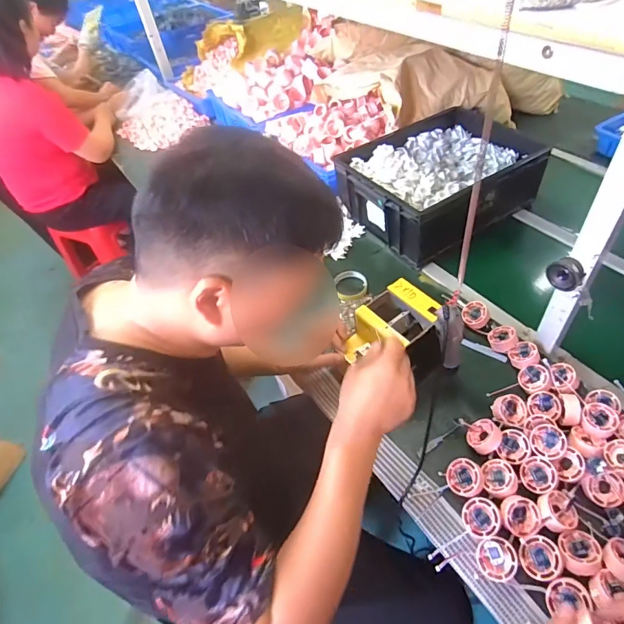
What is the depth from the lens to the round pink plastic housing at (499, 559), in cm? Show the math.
Opposite edges: (496, 536), (496, 582)
Physical size across the view ≈ 6.6 cm
Size in the image = 582 − 536 = 46 px
Focal length ≈ 420 px
Distance from the camera = focal length × physical size / size in the image = 420 × 6.6 / 46 = 60.3 cm
